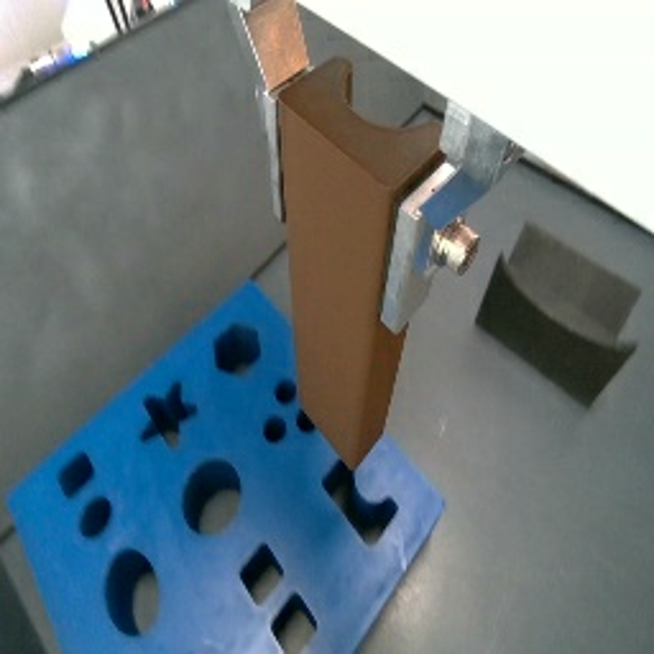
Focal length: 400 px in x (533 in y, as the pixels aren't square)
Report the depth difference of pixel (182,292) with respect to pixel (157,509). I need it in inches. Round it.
roughly 5 in
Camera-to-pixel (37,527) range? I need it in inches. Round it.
roughly 11 in
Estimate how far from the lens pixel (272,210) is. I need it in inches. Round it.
roughly 18 in
